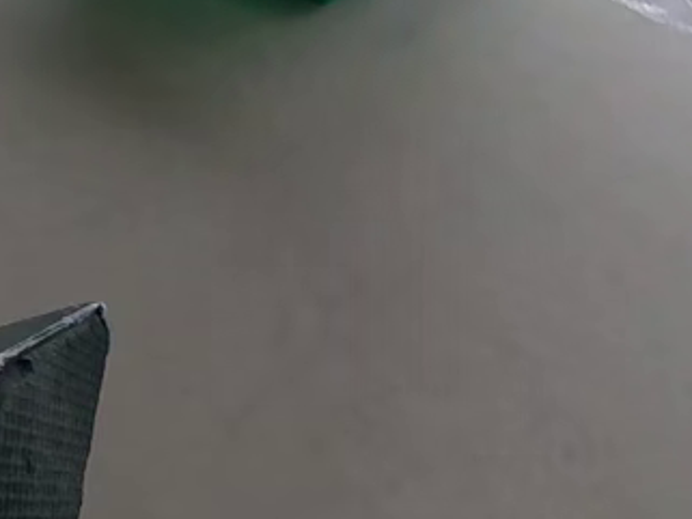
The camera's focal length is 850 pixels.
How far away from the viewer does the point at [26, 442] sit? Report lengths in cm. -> I'd say 7.8 centimeters.
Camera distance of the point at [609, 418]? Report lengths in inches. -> Somewhere near 7.0 inches.
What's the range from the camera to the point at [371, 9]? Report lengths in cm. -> It's roughly 26.3 centimeters from the lens.
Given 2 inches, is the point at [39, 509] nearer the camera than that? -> nope
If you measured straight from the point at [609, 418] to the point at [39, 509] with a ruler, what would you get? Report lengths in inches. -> They're about 5.1 inches apart.
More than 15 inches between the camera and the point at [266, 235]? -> nope
